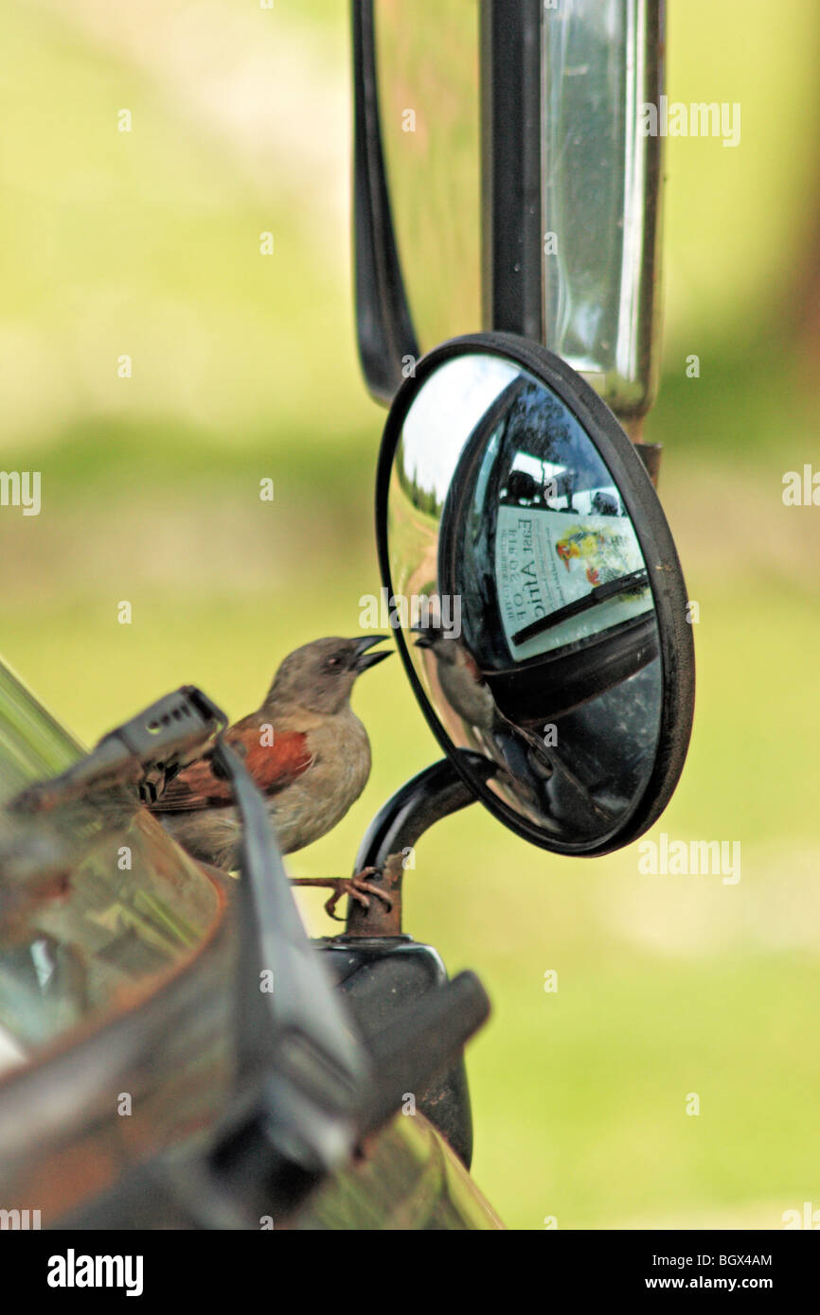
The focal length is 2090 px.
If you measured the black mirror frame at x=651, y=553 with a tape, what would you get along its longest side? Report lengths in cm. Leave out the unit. 15.0
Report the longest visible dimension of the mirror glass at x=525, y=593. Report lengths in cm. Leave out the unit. 16.5
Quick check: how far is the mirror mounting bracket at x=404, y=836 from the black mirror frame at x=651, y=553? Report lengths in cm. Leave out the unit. 13.6
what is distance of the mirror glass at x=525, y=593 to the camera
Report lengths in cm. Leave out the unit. 67.2
